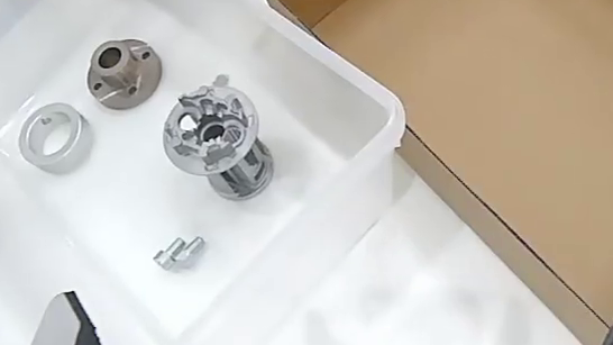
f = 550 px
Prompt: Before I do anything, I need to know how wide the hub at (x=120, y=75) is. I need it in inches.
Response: 2.0 inches.

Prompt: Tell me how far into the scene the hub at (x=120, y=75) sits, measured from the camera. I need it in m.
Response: 0.383 meters.

